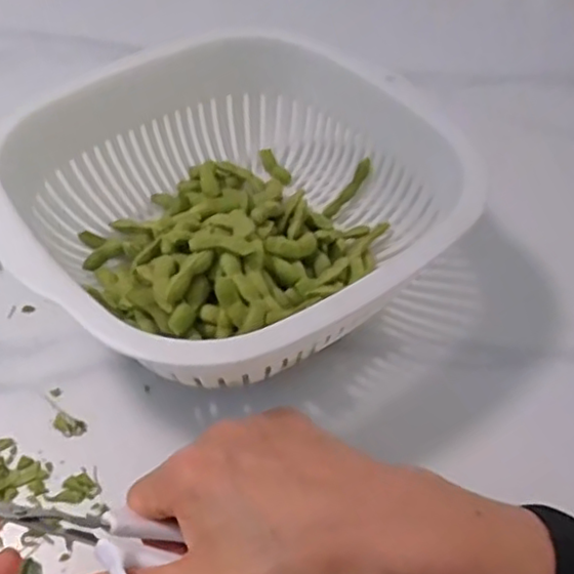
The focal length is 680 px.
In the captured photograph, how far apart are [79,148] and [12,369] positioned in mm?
147

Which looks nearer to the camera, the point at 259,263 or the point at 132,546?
the point at 132,546

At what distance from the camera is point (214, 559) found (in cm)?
24.8

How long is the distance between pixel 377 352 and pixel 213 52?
0.768ft

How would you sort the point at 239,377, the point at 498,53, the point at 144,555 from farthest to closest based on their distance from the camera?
the point at 498,53, the point at 239,377, the point at 144,555

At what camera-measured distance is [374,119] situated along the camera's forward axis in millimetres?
443

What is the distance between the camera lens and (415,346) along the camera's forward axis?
401 mm

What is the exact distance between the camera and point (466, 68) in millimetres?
663

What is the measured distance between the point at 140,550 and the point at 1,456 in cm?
13.1

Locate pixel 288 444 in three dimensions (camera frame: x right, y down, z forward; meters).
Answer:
(0.001, 0.065, 0.279)

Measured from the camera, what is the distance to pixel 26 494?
33.9cm

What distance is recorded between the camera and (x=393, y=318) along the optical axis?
1.368ft

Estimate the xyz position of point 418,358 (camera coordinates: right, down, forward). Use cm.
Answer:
(7.8, 4.2, 39.7)

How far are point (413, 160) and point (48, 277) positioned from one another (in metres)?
0.23

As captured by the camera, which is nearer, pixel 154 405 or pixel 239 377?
pixel 239 377

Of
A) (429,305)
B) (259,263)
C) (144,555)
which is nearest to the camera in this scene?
(144,555)

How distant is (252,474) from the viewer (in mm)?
263

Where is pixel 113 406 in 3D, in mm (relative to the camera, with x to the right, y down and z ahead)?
(-96, 66, 374)

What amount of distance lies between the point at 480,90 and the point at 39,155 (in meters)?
0.42

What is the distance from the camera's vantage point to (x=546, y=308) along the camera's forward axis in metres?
0.42

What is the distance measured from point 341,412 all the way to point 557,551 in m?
0.15

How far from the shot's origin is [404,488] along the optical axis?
25.9 centimetres
